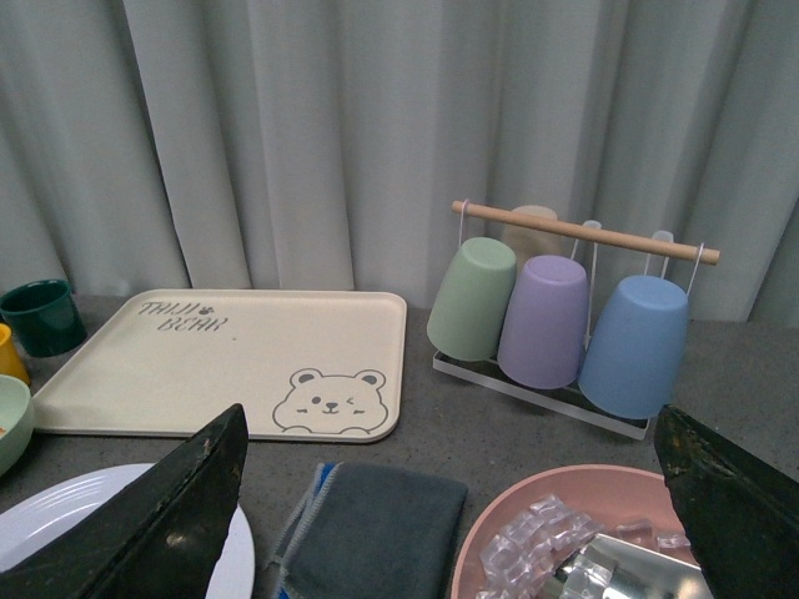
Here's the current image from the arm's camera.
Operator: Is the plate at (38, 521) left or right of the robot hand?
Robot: left
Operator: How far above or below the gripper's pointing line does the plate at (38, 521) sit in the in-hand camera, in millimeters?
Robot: 274 millimeters down
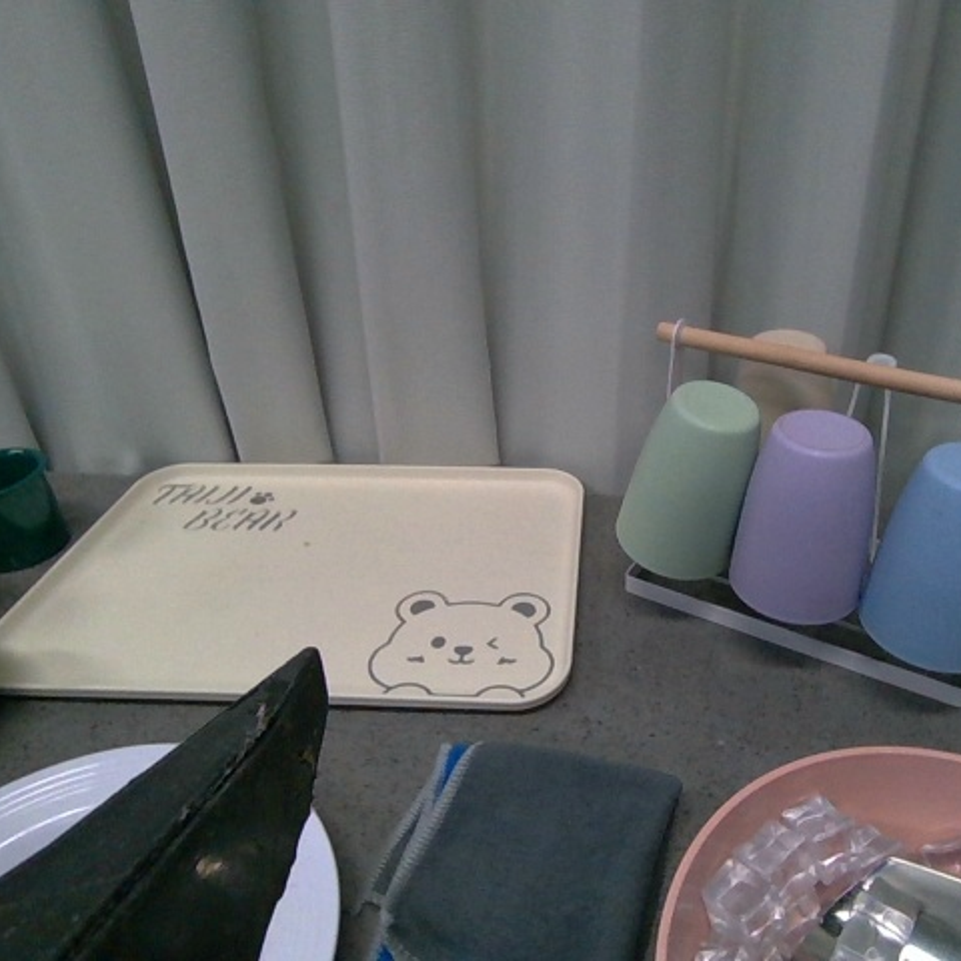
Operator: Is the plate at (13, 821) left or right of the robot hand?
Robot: left
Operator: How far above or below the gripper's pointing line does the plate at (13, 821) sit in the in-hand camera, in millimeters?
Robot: 273 millimeters down
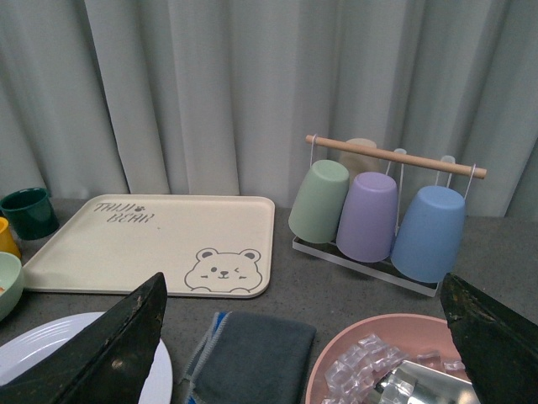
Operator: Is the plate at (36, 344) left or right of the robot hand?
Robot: left
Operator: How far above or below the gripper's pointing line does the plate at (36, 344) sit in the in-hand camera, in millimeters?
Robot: 273 millimeters down
